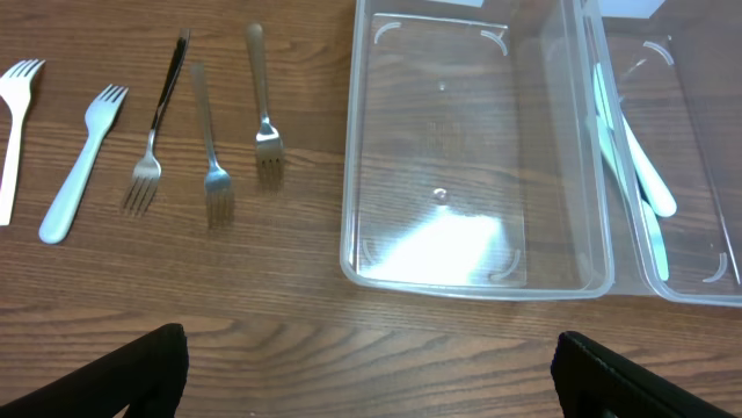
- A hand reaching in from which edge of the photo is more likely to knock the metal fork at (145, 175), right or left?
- Left
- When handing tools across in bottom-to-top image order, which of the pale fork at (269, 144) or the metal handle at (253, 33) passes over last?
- The metal handle
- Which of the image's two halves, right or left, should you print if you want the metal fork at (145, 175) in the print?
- Left
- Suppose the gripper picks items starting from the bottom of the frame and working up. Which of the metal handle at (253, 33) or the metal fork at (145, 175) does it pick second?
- The metal handle
